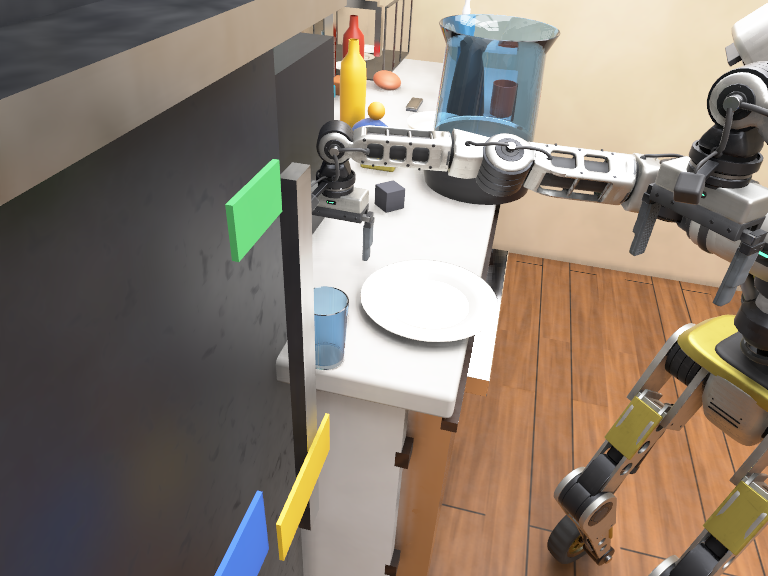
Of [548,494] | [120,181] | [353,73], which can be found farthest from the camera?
[548,494]

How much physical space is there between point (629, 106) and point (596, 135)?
0.564 ft

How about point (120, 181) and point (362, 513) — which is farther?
point (362, 513)

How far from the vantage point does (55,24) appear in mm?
349

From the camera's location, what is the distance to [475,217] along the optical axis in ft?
4.322

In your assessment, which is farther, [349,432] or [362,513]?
[362,513]

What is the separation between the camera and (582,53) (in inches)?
94.59

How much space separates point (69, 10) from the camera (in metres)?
0.381

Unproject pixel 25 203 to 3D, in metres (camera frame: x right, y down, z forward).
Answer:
(-0.230, -0.054, 0.377)

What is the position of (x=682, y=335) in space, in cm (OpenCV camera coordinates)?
(58.4, 9.3, 115.3)

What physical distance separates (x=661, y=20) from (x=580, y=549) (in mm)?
1941

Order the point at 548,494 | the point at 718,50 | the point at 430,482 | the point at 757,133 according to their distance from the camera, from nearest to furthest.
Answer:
the point at 757,133
the point at 430,482
the point at 548,494
the point at 718,50

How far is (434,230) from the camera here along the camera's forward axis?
1261 mm

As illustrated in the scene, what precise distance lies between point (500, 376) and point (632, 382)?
0.508 m

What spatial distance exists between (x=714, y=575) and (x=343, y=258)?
0.901 meters

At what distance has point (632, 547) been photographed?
169.5cm

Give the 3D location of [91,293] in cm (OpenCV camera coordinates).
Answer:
(-22.7, 0.4, 45.6)

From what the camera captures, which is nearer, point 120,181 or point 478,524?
point 120,181

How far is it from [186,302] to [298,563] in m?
0.919

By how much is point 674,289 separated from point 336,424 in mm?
2286

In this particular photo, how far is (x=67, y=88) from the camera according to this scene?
0.275 metres

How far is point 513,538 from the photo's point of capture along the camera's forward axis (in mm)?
1700

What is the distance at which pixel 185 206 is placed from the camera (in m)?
0.568
